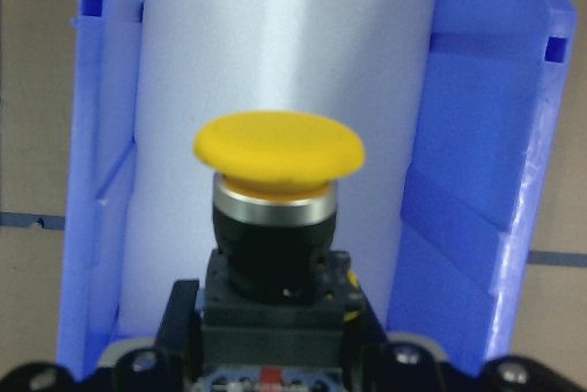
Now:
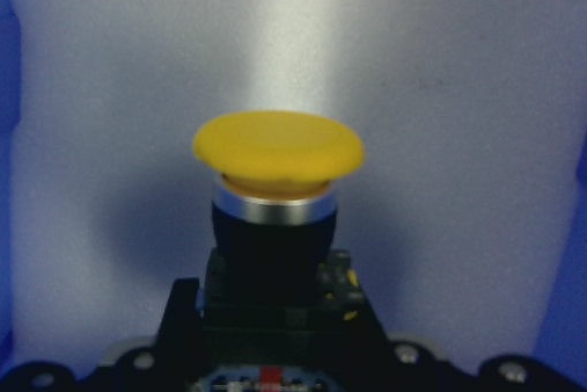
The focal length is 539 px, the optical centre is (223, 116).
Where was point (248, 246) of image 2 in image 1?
moved
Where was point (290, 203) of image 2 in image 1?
moved
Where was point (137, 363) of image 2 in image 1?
on the gripper
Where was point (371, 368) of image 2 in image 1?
on the gripper
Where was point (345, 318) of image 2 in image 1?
on the gripper
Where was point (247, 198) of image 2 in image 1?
moved
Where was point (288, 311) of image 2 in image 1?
moved
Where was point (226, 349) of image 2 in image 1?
moved
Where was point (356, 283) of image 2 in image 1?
on the gripper
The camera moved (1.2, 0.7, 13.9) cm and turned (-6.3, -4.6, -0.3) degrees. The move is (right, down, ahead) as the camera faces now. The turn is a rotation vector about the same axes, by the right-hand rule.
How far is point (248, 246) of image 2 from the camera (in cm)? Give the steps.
Match in image 1: it moved, so can't triangulate
Depth ≈ 13.0 cm
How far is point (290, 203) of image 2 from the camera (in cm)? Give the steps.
Match in image 1: it moved, so can't triangulate
Depth ≈ 12.6 cm
